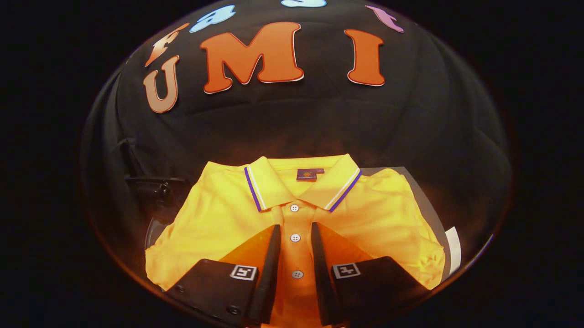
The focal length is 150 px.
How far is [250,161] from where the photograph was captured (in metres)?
0.668

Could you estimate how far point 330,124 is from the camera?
566 millimetres

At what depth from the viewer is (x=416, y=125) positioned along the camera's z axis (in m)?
0.545

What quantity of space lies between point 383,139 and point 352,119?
8.37 inches

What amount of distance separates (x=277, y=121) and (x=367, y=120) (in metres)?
0.384

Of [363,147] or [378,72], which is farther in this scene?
[363,147]

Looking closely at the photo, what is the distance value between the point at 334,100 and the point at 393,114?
303mm

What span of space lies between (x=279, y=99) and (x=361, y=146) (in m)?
0.430

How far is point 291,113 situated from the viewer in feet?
1.741

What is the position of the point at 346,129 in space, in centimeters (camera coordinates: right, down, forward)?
(21.3, -18.0, 58.0)

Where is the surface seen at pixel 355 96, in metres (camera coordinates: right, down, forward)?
(0.234, -0.314, 0.483)

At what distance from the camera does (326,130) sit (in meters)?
0.582

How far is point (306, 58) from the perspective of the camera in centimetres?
38.0

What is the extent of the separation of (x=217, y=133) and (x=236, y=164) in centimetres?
19.9

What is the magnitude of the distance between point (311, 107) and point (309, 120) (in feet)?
0.206

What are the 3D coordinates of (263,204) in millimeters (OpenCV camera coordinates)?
(-40, 54, 171)

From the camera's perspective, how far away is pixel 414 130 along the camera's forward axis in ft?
1.847

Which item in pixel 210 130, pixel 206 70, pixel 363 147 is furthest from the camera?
pixel 363 147

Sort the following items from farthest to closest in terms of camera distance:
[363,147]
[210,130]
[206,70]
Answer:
[363,147]
[210,130]
[206,70]

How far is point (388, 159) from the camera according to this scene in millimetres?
687

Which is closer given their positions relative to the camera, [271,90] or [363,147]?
[271,90]

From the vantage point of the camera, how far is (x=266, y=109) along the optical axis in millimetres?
513

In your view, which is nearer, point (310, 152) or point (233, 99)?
point (233, 99)
